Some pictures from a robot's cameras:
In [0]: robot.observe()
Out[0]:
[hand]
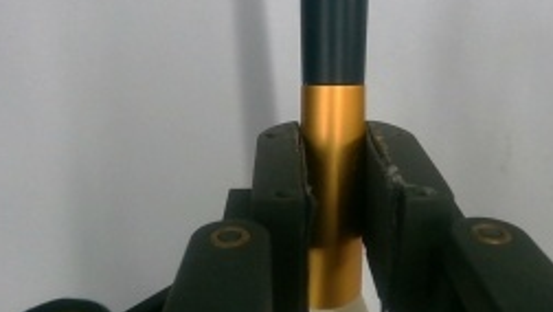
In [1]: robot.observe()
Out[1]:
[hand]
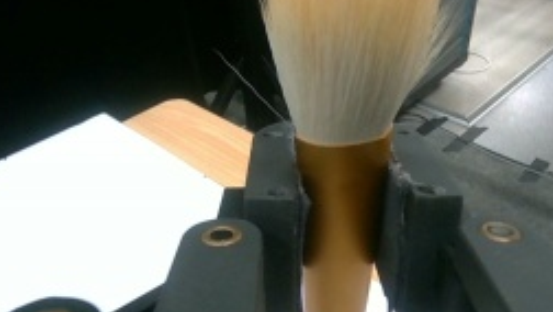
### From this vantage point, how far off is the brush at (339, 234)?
The camera is 96 mm from the brush at (339, 234).

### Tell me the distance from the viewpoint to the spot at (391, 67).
The depth is 82 mm.

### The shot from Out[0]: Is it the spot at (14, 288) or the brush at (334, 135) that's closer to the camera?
The brush at (334, 135) sits closer.

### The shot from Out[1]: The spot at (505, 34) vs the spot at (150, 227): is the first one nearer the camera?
no

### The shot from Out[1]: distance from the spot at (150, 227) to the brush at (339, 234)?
About 363 mm apart.

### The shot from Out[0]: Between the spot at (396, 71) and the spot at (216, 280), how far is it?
It comes to 129 mm.

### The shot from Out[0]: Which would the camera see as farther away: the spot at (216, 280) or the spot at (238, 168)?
The spot at (238, 168), by depth.

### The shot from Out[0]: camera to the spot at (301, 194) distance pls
Around 75 mm.

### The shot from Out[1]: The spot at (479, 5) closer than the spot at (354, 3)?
no

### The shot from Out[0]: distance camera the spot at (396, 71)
The spot at (396, 71) sits about 172 mm away.

